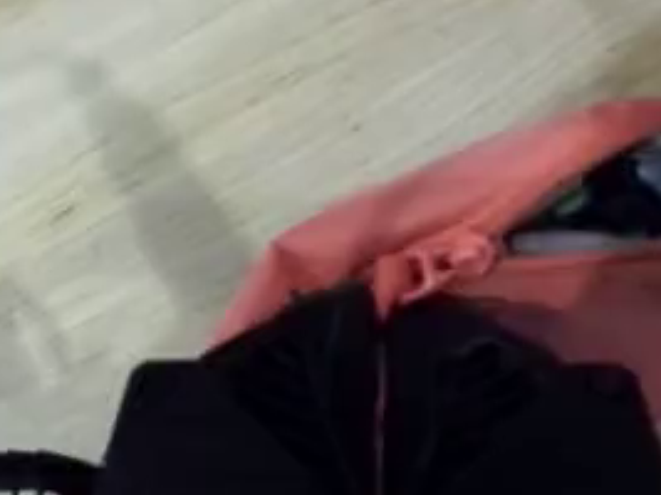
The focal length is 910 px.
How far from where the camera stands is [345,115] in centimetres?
29.4

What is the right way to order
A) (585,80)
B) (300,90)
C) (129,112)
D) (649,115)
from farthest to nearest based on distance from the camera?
(129,112) > (300,90) > (585,80) > (649,115)

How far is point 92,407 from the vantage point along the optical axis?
33.9 centimetres

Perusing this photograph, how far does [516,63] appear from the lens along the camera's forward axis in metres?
0.270

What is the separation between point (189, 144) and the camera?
31.9 centimetres

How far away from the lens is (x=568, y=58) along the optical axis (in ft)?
0.866

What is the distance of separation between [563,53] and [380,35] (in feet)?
0.193

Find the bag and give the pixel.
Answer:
(612, 298)

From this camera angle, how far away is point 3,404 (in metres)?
0.357

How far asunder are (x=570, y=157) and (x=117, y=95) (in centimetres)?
18.6

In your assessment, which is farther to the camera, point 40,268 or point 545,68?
point 40,268

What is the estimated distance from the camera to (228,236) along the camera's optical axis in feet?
1.027

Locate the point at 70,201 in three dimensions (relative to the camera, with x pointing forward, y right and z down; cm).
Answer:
(34.1, -9.6, -1.7)

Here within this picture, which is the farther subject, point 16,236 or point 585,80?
point 16,236

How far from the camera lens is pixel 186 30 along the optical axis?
318 mm

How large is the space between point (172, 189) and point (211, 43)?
5.3 centimetres

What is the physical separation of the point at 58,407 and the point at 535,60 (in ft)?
0.705

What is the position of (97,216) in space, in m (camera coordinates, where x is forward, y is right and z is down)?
(0.336, -0.085, -0.011)
